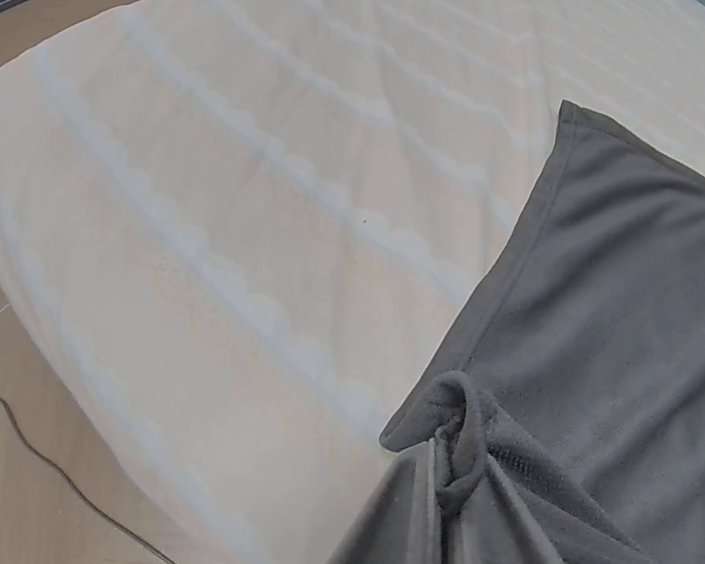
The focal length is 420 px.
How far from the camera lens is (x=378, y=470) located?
0.168 metres

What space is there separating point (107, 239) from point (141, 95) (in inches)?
4.47

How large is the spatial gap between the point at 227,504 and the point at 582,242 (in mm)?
238

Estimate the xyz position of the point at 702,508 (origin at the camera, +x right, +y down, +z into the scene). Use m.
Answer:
(0.169, 0.122, 0.150)

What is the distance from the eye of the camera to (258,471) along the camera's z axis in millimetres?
167

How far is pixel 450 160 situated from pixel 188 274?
0.577 ft

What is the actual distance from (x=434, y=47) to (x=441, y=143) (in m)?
0.143

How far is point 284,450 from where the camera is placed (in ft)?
0.560

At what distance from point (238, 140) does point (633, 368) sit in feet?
0.881

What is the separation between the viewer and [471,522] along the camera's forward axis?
7.0 centimetres

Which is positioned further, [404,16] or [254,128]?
[404,16]

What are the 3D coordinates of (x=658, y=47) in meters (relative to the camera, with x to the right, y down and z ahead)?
(0.449, -0.353, 0.454)

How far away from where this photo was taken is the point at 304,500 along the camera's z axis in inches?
6.37

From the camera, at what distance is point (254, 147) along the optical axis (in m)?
0.251

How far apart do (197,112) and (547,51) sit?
357mm

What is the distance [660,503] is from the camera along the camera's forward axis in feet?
0.504

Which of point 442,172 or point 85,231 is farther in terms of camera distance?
point 442,172

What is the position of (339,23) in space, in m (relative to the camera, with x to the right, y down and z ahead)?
(-0.020, -0.232, 0.339)

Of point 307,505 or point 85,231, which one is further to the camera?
point 85,231

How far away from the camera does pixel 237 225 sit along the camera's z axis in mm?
222

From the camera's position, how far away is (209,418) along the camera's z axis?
0.577ft

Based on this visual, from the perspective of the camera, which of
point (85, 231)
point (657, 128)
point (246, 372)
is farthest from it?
point (657, 128)

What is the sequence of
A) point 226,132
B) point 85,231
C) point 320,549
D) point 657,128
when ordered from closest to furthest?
1. point 320,549
2. point 85,231
3. point 226,132
4. point 657,128
